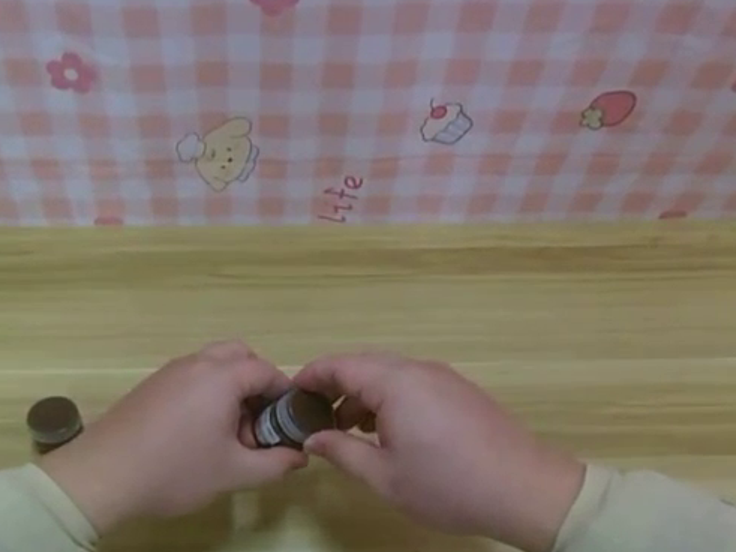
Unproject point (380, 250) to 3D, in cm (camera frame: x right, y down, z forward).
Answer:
(1.0, -2.5, 66.3)

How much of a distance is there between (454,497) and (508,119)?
1.253ft

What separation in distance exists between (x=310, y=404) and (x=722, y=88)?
0.429 meters

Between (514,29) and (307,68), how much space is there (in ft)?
0.486

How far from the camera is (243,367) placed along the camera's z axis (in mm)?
398

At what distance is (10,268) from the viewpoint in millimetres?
603

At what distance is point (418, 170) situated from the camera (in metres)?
0.648

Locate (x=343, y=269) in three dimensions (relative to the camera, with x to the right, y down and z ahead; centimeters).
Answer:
(-2.2, -0.6, 64.2)

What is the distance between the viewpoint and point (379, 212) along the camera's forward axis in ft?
2.219

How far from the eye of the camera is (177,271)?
620 mm

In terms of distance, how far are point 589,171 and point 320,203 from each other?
0.229 meters

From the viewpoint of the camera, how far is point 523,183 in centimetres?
67.4

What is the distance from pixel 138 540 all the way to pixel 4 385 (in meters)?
0.169

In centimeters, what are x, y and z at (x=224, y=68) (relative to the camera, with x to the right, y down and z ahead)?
(-10.6, -16.8, 54.8)

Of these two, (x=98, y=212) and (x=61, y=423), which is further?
(x=98, y=212)

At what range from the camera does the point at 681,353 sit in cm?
60.0

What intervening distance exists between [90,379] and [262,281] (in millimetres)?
170

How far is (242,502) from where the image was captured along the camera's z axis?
466 mm

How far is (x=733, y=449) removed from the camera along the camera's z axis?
516mm

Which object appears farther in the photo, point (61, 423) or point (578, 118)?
point (578, 118)
